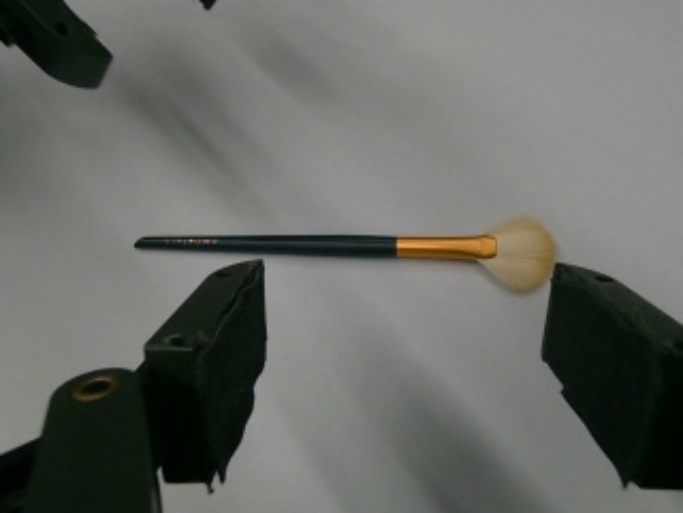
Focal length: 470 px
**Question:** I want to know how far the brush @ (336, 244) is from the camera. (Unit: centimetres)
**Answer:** The camera is 17.8 centimetres from the brush @ (336, 244).

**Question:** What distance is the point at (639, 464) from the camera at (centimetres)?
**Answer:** It's roughly 6.8 centimetres from the lens.

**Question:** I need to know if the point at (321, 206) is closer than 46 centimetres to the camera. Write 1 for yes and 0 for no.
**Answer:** 1

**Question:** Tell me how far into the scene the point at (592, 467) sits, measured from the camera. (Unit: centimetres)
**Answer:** Its depth is about 12.7 centimetres.

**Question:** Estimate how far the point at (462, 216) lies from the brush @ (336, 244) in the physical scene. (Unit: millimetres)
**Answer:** Just about 50 millimetres.

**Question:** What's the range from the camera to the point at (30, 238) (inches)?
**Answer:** Depth: 8.5 inches.

